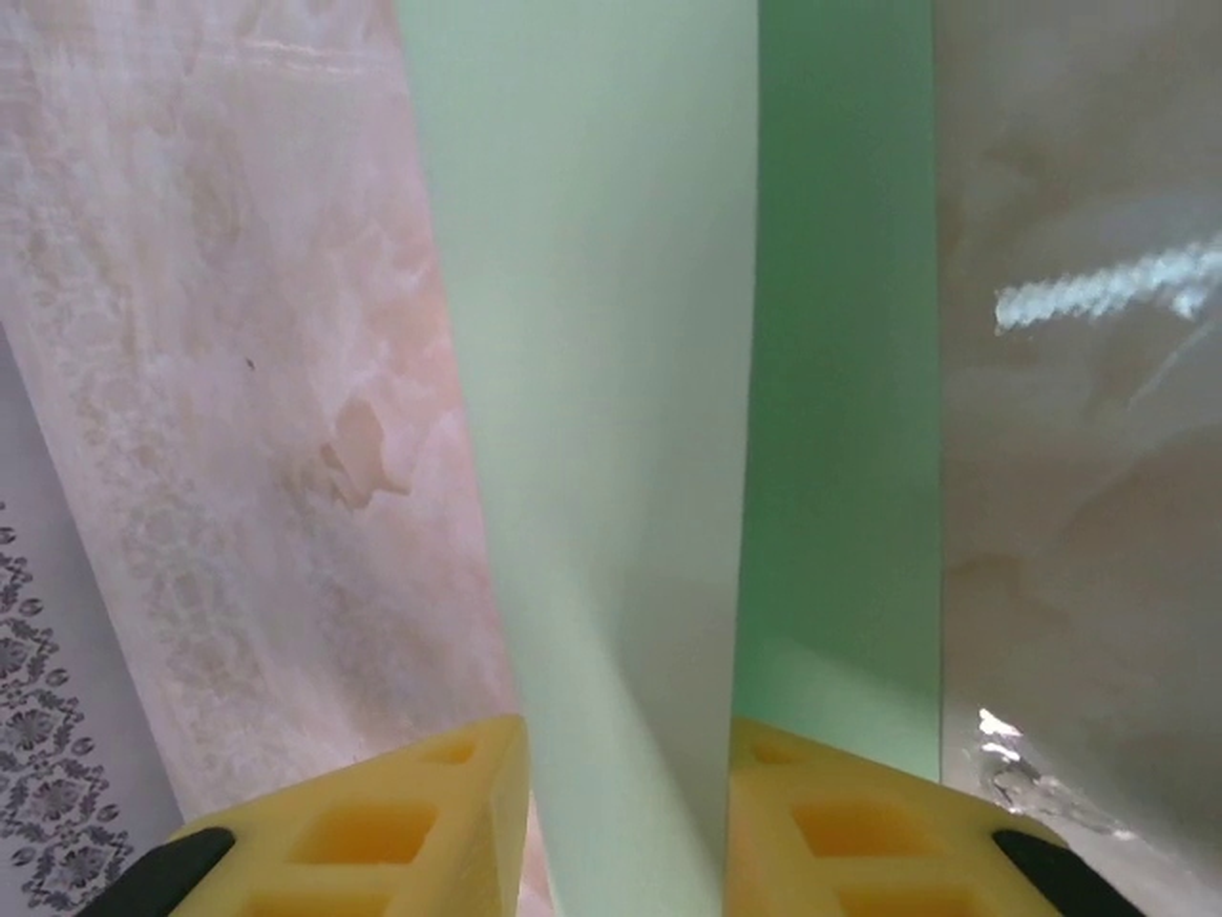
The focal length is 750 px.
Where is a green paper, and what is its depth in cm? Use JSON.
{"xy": [837, 660], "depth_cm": 10.4}
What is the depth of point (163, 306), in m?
0.27
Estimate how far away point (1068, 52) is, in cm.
6.8
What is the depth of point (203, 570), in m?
0.33
